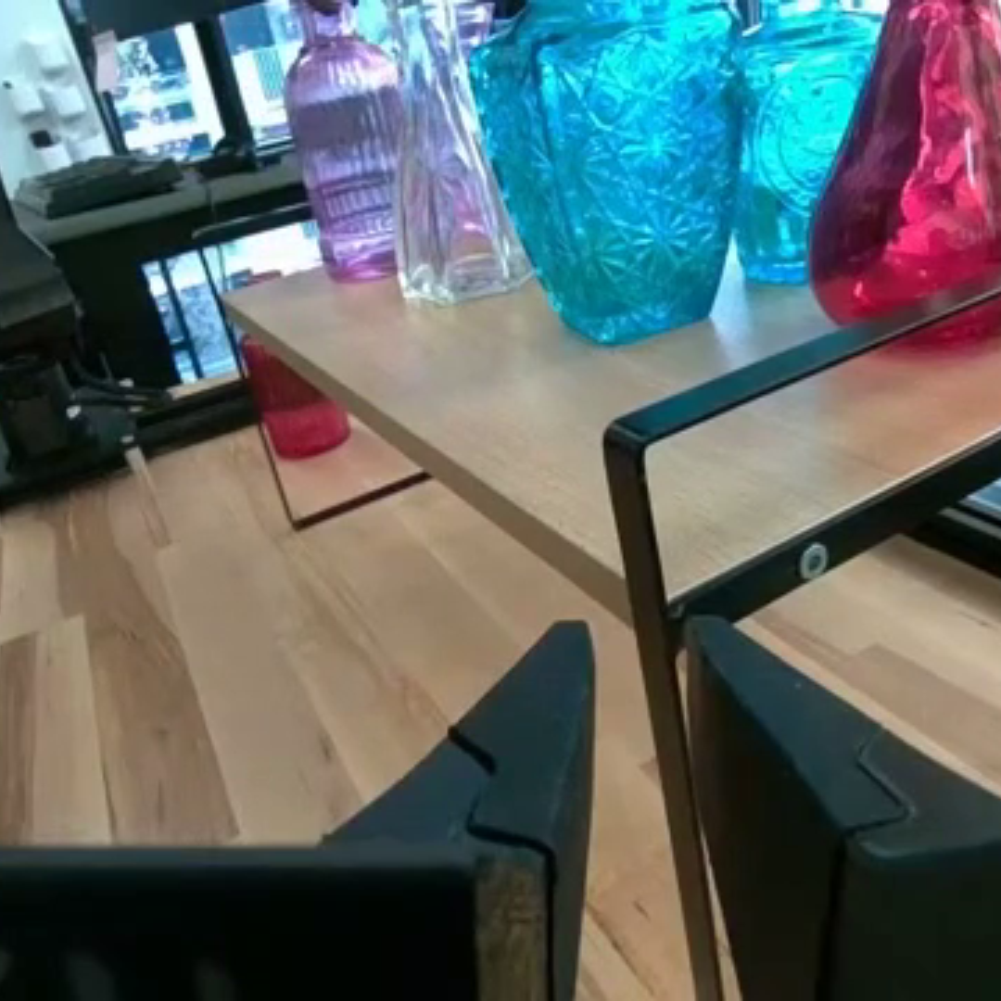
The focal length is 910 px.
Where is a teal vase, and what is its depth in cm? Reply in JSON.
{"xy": [607, 95], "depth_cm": 25.2}
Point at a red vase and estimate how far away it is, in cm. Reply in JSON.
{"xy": [946, 198], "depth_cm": 22.7}
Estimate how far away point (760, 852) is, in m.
0.077
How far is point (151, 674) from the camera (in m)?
0.438
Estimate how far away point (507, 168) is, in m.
0.290
